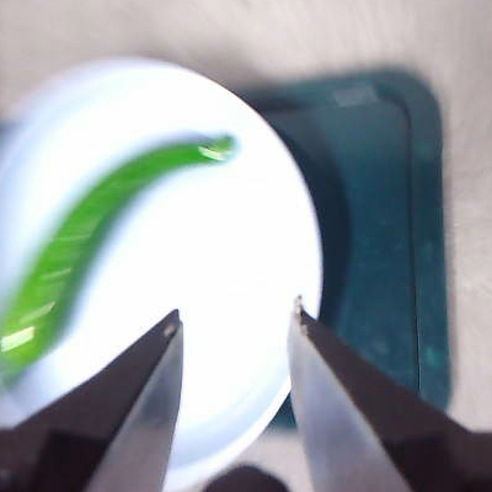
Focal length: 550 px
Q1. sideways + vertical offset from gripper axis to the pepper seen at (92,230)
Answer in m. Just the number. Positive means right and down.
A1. -0.072, 0.034

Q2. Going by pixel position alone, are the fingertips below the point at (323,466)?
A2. no

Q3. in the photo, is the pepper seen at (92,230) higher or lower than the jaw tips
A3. higher

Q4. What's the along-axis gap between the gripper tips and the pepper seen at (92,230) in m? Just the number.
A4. 0.150

